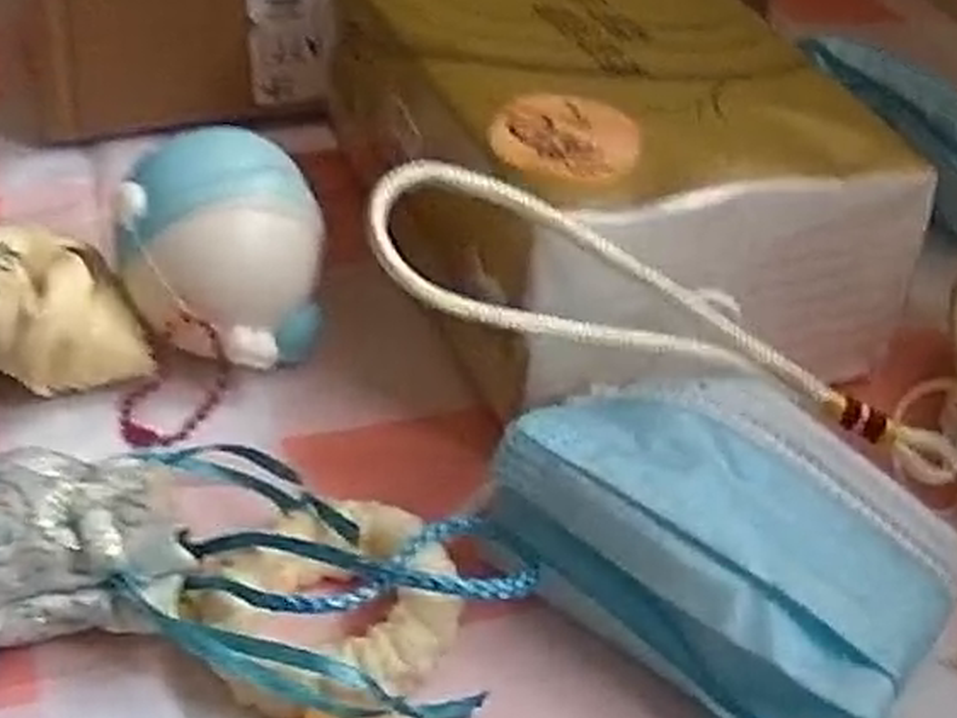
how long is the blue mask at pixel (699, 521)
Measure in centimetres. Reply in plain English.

At its longest, the blue mask at pixel (699, 521) measures roughly 7.8 cm.

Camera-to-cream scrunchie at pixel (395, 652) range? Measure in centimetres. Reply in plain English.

The camera is separated from the cream scrunchie at pixel (395, 652) by 21.2 cm.

